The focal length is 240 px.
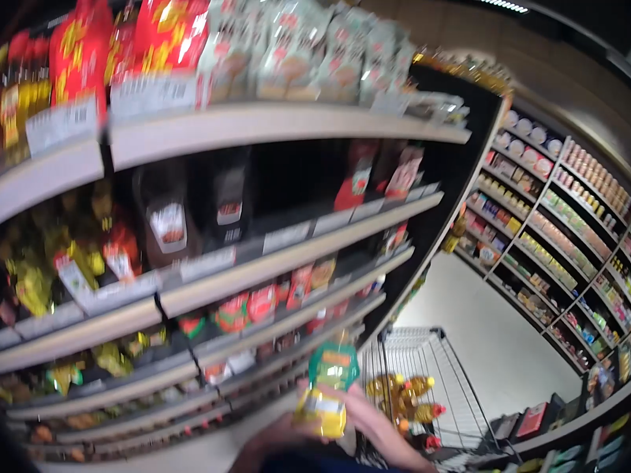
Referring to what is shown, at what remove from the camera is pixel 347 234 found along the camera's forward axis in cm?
54.0

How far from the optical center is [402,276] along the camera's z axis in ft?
3.624

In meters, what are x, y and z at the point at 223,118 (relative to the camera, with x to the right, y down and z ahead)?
(-0.099, -0.124, 0.221)

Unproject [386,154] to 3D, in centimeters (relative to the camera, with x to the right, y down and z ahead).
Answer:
(19.5, -22.6, 62.4)

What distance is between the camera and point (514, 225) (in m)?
2.287

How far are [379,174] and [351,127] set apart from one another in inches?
14.22

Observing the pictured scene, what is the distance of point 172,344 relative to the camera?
0.497m

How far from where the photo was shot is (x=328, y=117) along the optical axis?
28.6 centimetres

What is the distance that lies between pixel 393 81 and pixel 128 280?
2.197 ft

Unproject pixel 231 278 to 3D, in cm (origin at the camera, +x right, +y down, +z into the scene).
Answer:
(-13.3, 6.7, 36.5)

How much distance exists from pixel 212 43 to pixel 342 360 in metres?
0.529

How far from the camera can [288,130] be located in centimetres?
26.1

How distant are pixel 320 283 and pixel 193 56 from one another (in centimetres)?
65.2

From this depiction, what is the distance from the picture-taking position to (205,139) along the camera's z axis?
0.734 feet

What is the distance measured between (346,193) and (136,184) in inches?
16.25

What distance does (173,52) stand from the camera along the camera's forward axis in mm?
169

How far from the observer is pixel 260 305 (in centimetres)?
57.2

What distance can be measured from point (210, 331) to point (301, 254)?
33.4 cm
